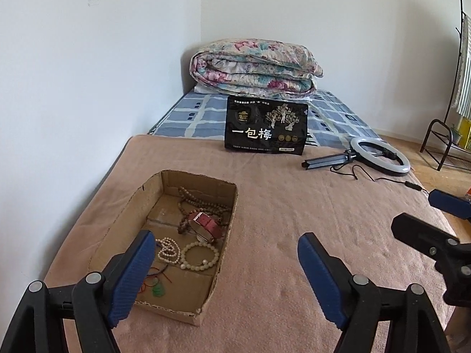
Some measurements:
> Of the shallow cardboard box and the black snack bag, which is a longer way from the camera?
the black snack bag
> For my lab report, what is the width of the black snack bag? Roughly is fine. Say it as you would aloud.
fifteen centimetres
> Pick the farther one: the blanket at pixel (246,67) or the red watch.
the blanket
